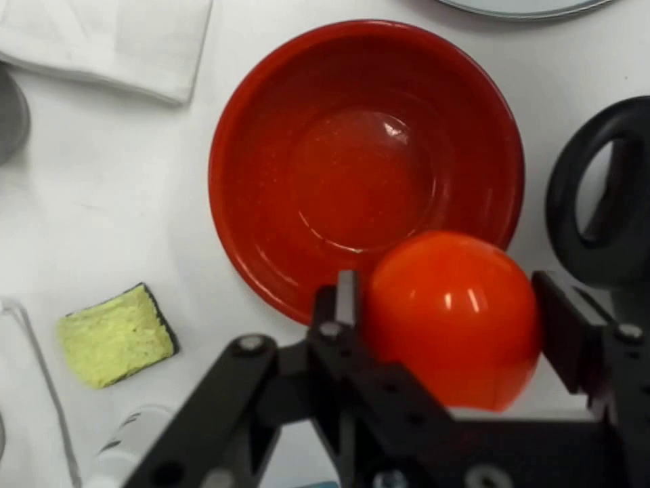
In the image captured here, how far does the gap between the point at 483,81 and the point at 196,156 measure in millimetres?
178

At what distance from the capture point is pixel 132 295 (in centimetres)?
31.9

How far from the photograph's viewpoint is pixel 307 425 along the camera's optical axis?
1.139 feet

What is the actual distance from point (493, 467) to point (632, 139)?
0.173 meters

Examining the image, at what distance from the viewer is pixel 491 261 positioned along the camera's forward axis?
14.6cm

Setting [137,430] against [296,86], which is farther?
[137,430]

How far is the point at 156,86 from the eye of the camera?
0.287m

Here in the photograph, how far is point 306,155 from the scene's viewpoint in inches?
12.10

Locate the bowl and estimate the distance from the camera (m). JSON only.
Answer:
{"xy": [359, 155], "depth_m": 0.305}

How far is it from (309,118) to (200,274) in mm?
124

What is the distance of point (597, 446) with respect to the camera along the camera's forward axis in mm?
88

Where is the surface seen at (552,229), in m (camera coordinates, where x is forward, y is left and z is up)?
(0.200, -0.094, 0.006)

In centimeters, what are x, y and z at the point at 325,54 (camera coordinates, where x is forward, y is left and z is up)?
(25.5, 0.0, 9.7)

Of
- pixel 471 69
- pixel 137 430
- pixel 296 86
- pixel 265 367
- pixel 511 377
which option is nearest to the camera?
pixel 265 367

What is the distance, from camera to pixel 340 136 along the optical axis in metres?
0.304

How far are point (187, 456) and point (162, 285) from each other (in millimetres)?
264

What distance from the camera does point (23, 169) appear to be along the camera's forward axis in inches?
12.92

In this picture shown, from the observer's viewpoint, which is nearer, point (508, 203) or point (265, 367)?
point (265, 367)
